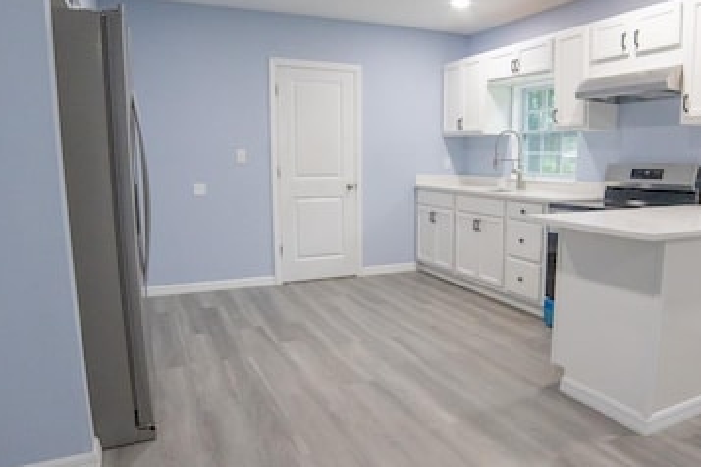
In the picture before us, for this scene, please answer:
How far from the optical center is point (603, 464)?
6.31 ft

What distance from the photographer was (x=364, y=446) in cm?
217

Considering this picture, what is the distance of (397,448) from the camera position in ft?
7.01

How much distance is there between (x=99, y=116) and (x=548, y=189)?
3.50 m

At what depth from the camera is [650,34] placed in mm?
3030

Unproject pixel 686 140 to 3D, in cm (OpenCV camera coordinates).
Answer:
(220, -61, 313)

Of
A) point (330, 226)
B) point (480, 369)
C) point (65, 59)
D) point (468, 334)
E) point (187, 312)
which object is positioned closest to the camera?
point (65, 59)

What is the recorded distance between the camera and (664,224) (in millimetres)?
2095

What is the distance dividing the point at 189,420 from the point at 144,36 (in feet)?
10.8

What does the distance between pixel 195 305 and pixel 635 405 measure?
3392 millimetres

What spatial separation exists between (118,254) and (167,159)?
2588 mm

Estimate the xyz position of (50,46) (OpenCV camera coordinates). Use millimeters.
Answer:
(-976, -620, 1874)

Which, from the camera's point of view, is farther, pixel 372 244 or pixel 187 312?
pixel 372 244

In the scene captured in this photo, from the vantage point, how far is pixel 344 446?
2.18m

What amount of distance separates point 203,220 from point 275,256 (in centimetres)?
71

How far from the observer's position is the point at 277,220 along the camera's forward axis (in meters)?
4.96

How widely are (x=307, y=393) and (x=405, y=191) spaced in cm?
308

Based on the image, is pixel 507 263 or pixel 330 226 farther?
pixel 330 226

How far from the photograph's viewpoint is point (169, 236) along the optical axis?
468 cm

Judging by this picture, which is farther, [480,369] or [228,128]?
[228,128]

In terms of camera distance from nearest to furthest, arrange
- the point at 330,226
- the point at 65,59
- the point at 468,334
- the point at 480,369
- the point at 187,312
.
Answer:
the point at 65,59, the point at 480,369, the point at 468,334, the point at 187,312, the point at 330,226

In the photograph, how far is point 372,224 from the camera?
529 cm

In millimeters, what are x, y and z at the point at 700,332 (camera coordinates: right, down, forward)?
(1583, 449, 2146)
